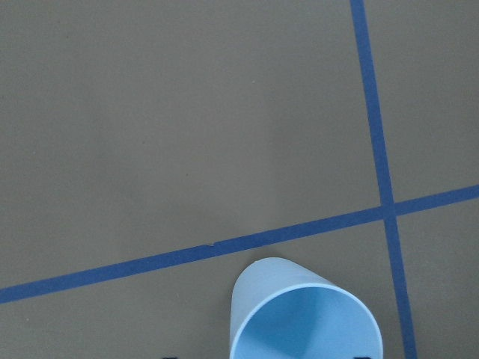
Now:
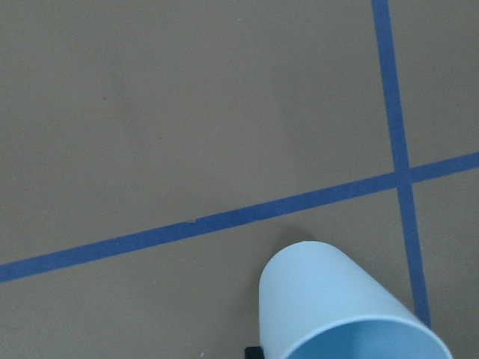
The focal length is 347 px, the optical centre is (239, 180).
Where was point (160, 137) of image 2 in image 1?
[187, 175]
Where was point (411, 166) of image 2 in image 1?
[395, 201]
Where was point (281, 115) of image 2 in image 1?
[286, 158]
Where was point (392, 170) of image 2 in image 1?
[379, 204]
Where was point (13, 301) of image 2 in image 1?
[60, 308]
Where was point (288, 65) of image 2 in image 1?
[292, 118]
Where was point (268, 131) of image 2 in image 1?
[275, 170]
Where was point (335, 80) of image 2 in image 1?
[331, 130]
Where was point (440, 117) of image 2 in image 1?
[419, 161]
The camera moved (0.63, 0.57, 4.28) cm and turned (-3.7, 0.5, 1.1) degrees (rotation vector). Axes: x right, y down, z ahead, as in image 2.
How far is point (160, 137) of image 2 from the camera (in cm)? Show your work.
Same point in image 1: (187, 175)
Lens distortion: small
Corrected for the turn = (187, 175) rotated by (3.7, -0.5, -1.1) degrees = (183, 154)
Disparity in x = 183 − 160 = 23 px
Pixels from centre = 183 − 239 = -56 px
Depth = (focal length × move right − pixels from centre × move ahead) / disparity = (347 × 0.63 − (-56) × 4.28) / 23 = (218.61 − (-239.68)) / 23 = 458.29 / 23 = 19.9 cm
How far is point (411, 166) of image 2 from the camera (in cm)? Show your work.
Same point in image 1: (395, 201)
Lens distortion: small
Corrected for the turn = (395, 201) rotated by (3.7, -0.5, -1.1) degrees = (391, 176)
Disparity in x = 391 − 411 = -20 px
Pixels from centre = 391 − 239 = 152 px
Depth = (focal length × move right − pixels from centre × move ahead) / disparity = (347 × 0.63 − 152 × 4.28) / (-20) = (218.61 − 650.56) / (-20) = -431.95 / (-20) = 21.6 cm
